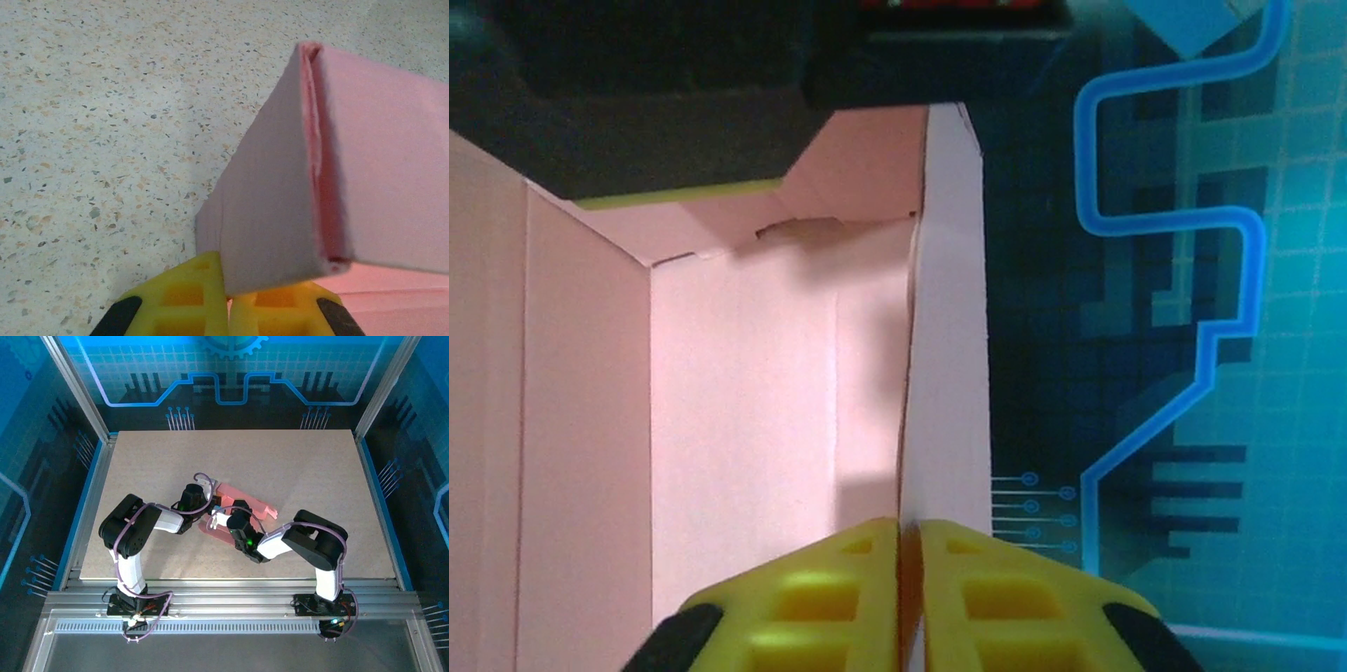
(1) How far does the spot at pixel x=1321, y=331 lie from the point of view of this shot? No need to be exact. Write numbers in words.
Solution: Forty-eight centimetres
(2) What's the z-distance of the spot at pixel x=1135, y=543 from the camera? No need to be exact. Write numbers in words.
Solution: Sixty centimetres
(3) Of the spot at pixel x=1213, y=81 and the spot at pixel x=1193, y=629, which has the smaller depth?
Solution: The spot at pixel x=1213, y=81
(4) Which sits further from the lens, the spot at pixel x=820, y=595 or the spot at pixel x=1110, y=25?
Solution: The spot at pixel x=1110, y=25
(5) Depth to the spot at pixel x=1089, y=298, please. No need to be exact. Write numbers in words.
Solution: Fifty-one centimetres
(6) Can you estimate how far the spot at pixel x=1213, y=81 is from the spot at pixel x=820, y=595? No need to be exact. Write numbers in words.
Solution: Fifty centimetres
